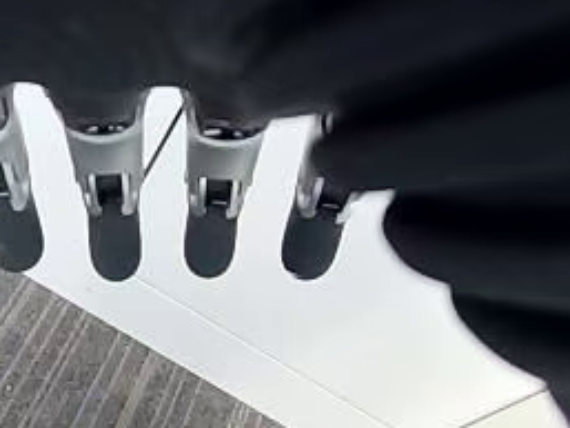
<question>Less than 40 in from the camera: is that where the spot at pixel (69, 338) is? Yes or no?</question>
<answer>yes</answer>
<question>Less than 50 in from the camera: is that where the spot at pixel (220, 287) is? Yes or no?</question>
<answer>yes</answer>
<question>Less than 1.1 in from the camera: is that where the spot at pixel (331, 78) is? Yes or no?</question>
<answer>no</answer>
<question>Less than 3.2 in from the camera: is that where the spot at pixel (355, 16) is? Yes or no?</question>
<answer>yes</answer>
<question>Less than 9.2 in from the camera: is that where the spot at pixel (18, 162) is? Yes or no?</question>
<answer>yes</answer>
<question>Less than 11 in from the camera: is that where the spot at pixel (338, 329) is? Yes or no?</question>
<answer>no</answer>
